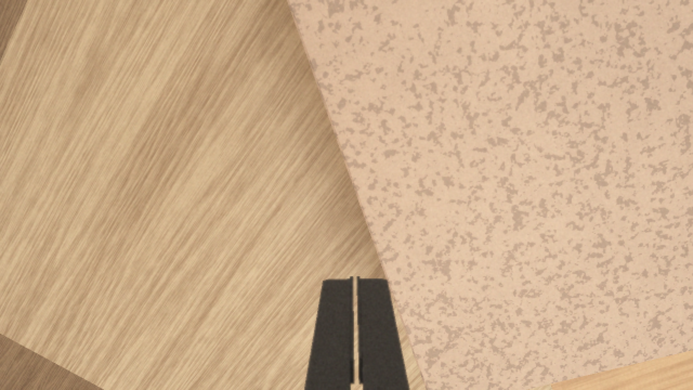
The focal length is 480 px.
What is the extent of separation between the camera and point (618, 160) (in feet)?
0.494

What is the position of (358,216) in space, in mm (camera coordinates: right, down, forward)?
(6, 11, 245)

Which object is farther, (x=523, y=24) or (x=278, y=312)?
(x=278, y=312)

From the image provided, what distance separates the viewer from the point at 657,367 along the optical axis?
27.3cm

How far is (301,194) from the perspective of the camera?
0.795 ft

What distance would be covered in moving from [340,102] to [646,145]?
0.096 metres

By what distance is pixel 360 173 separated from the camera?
0.507 feet

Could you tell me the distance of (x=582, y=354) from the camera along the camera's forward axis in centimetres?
17.7

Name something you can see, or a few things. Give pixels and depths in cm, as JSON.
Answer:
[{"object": "box", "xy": [519, 176], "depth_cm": 15.3}]

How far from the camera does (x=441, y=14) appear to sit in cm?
13.7

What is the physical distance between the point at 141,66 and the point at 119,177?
58 millimetres

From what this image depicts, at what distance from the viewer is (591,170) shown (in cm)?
15.2

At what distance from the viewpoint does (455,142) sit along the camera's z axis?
0.492ft

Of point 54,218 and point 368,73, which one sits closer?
point 368,73

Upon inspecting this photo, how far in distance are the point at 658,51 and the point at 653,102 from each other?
0.015m

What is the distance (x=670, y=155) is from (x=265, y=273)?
0.623ft

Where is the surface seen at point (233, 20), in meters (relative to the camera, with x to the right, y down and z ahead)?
(-0.051, -0.078, 0.214)

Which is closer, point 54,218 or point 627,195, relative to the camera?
point 627,195
